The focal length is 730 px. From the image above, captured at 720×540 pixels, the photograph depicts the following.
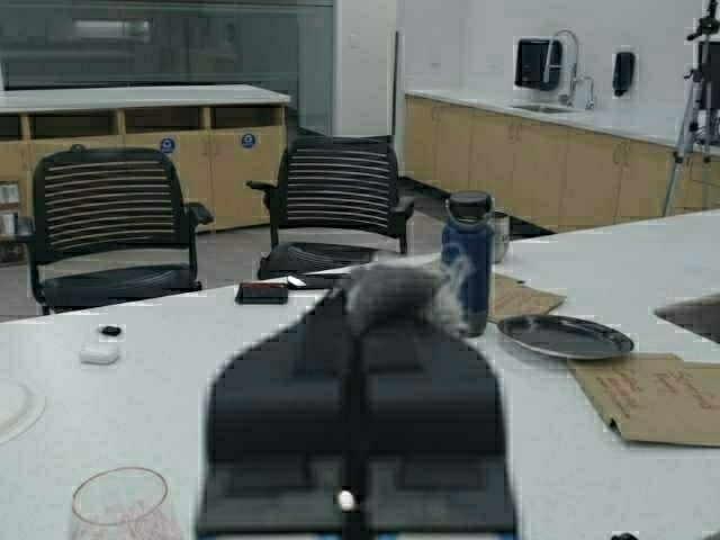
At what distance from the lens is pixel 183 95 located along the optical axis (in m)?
4.099

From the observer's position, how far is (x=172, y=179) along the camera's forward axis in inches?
87.61

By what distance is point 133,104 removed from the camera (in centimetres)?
379.1

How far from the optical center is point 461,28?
487.2cm

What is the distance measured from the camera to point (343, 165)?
2.358 meters

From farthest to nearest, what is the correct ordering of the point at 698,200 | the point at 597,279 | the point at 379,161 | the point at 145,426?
the point at 698,200 → the point at 379,161 → the point at 597,279 → the point at 145,426

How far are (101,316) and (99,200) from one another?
1.005 meters

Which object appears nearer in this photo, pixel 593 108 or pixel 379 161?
pixel 379 161

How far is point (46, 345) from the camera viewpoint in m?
1.147

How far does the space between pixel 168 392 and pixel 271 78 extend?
5034 millimetres

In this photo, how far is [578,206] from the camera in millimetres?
3942

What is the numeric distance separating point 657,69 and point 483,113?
40.03 inches

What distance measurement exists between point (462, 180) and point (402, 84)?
846 millimetres

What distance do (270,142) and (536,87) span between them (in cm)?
165.2

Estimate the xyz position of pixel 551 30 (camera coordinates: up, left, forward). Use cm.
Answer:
(139.1, -103.5, 451.1)

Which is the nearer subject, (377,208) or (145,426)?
(145,426)

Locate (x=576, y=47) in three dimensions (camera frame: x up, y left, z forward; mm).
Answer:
(1248, -1154, 4376)

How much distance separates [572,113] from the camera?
418.4cm

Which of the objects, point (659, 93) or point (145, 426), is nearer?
point (145, 426)

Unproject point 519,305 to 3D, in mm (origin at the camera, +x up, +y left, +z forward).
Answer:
(-95, -243, 1326)

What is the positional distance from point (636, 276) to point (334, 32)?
14.335 feet

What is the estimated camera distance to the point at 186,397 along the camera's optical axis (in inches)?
39.58

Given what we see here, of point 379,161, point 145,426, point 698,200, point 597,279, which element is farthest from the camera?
point 698,200
